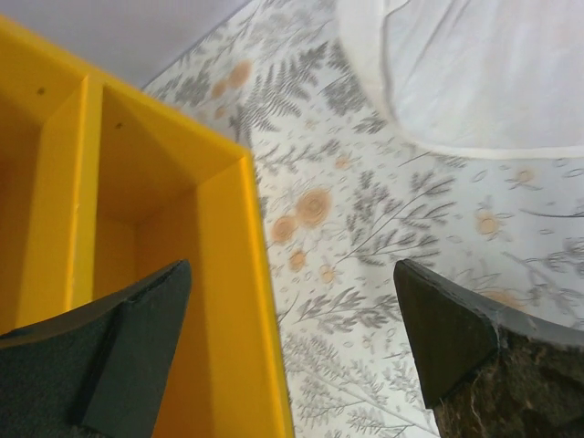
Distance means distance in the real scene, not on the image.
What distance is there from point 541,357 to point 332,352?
26.1 centimetres

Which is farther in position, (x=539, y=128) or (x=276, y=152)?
(x=276, y=152)

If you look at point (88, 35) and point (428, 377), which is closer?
point (428, 377)

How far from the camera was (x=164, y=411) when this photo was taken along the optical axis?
1.312 ft

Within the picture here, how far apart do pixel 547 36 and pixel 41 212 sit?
39.8cm

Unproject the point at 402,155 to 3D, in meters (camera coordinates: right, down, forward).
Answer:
(0.093, -0.059, 0.309)

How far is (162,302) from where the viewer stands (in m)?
0.119

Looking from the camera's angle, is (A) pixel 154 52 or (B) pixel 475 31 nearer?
(B) pixel 475 31

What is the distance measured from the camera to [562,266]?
0.740ft

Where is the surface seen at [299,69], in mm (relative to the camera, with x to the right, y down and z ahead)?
(5, -177, 410)

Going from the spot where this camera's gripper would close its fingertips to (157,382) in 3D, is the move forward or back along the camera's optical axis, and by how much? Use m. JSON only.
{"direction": "back", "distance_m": 0.035}

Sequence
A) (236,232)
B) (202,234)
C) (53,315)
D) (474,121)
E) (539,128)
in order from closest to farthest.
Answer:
1. (53,315)
2. (539,128)
3. (474,121)
4. (236,232)
5. (202,234)

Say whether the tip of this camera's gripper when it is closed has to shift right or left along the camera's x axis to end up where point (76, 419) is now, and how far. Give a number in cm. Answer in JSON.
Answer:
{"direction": "left", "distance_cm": 4.5}

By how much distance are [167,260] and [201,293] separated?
8.2cm

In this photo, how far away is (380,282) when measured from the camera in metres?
0.296

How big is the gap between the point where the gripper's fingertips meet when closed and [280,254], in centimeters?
21.8

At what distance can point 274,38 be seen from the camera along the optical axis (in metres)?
0.450

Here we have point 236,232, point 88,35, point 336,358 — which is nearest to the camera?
point 336,358

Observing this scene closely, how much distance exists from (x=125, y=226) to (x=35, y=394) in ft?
1.576

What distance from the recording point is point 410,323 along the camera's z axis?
132mm

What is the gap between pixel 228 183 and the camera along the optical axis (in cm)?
41.7

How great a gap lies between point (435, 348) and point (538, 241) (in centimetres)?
17.7

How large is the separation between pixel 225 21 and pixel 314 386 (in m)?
0.508

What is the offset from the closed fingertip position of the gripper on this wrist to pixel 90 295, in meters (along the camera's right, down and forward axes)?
(-0.128, 0.027, 0.073)

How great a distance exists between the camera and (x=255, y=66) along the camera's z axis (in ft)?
1.512

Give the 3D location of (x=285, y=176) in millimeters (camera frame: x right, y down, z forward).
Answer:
(-11, -50, 386)

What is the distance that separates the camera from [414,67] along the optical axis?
317 mm
